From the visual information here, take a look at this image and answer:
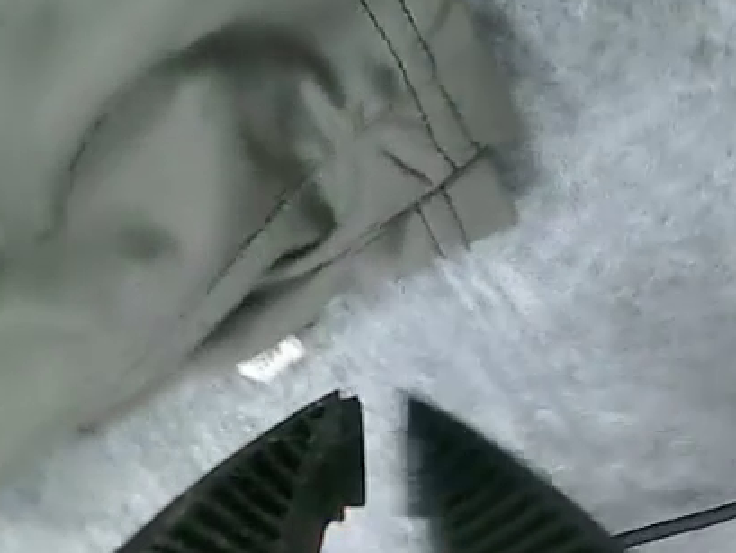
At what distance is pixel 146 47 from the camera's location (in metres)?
0.179

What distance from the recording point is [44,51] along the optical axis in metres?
0.184

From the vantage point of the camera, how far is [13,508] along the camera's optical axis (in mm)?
234

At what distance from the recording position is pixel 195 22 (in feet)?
0.580

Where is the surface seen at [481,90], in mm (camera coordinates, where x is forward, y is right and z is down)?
(177, 25, -40)

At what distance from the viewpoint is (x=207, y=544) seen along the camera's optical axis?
0.319 feet

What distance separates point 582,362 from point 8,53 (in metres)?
0.146

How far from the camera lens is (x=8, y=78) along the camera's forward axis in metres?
0.187

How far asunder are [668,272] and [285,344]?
0.306 feet

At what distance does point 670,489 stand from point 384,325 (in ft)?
0.270

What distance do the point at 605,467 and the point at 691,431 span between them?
0.075 feet

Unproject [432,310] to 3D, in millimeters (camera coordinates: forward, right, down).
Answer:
(195, 15, 8)

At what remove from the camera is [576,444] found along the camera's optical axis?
0.653 feet

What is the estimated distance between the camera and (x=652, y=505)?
0.200 metres

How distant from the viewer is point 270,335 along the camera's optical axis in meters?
0.199

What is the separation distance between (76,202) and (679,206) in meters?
0.137

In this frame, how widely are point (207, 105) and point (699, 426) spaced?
0.446 ft

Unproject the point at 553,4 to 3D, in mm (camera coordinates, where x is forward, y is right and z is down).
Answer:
(169, 38, -56)
